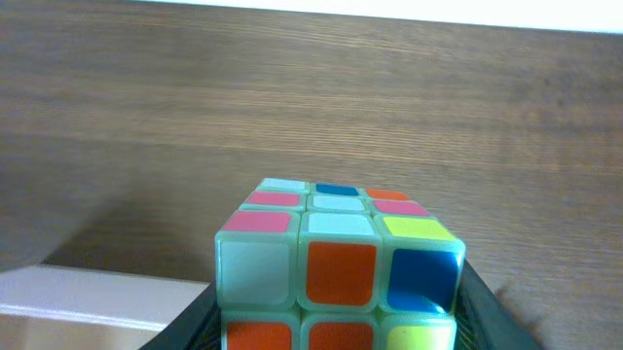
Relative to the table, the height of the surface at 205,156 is 0.0 cm.
